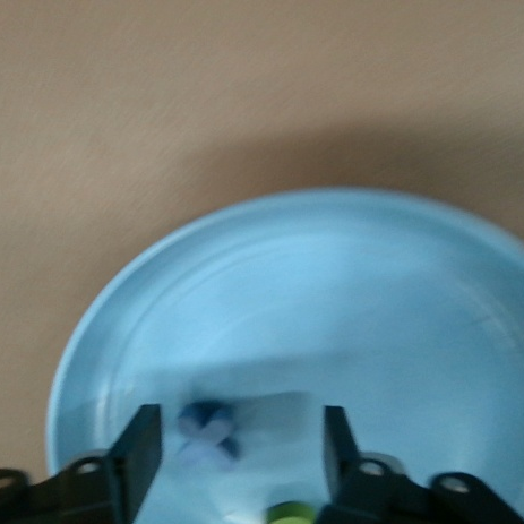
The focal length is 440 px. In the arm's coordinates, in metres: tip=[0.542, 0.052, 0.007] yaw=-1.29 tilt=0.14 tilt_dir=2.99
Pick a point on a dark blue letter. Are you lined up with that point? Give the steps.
Dark blue letter: at (205, 436)
Going straight down, the gripper lands at: (244, 424)
Error right in the picture ≈ -0.014 m
Error up in the picture ≈ 0.000 m
Picture right, in the arm's axes = (cos(yaw), sin(yaw)) = (cos(-1.29), sin(-1.29)) = (0.277, -0.961)
Picture up, in the arm's axes = (-sin(yaw), cos(yaw)) = (0.961, 0.277)
Move = error right · picture right + error up · picture up = -0.014 · (0.277, -0.961) + 0.000 · (0.961, 0.277) = (-0.004, 0.013) m
New position = tip + move = (0.542, 0.052) + (-0.004, 0.013) = (0.538, 0.065) m
Distance to move = √((-0.004)² + 0.013²) = 0.014 m
Lined up (within 0.02 m)? 0.014 < 0.02, so yes
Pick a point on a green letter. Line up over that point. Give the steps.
Green letter: at (290, 522)
Going straight down, the gripper lands at: (244, 424)
Error right in the picture ≈ 0.018 m
Error up in the picture ≈ -0.041 m
Picture right, in the arm's axes = (cos(yaw), sin(yaw)) = (cos(-1.29), sin(-1.29)) = (0.277, -0.961)
Picture up, in the arm's axes = (-sin(yaw), cos(yaw)) = (0.961, 0.277)
Move = error right · picture right + error up · picture up = 0.018 · (0.277, -0.961) + (-0.041) · (0.961, 0.277) = (-0.034, -0.029) m
New position = tip + move = (0.542, 0.052) + (-0.034, -0.029) = (0.508, 0.023) m
Distance to move = √((-0.034)² + (-0.029)²) = 0.045 m
Lined up before the move (within 0.02 m)? 0.045 ≥ 0.02, so no
